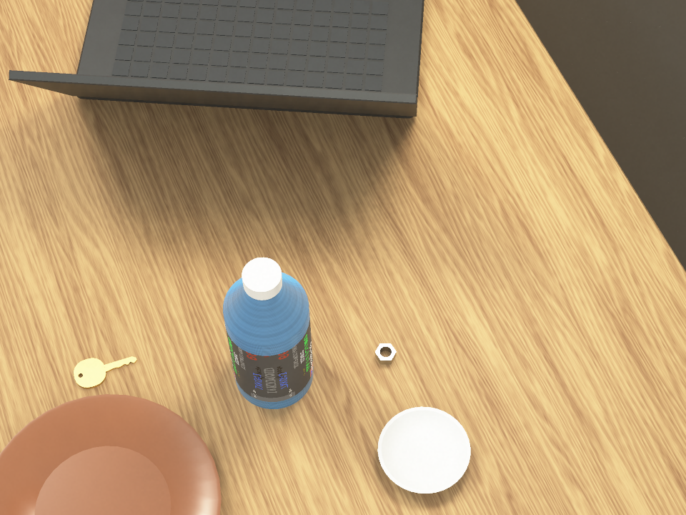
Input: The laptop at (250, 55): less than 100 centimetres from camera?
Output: Nope
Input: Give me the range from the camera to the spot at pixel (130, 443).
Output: 112.4 centimetres
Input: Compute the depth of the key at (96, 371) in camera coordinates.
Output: 116.1 centimetres
